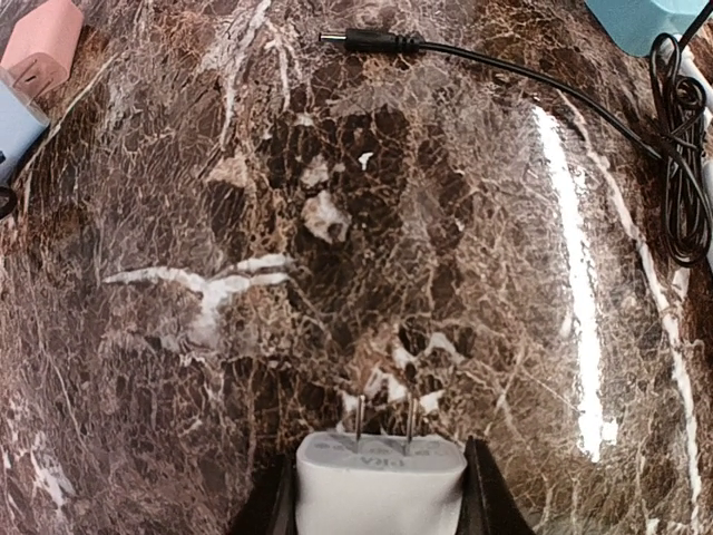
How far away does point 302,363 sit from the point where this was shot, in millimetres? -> 110 mm
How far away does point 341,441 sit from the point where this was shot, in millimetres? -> 96 mm
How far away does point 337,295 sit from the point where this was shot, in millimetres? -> 112 mm
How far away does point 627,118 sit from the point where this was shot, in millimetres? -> 111 mm
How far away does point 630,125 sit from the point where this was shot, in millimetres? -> 110 mm
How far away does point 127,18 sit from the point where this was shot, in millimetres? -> 140 mm
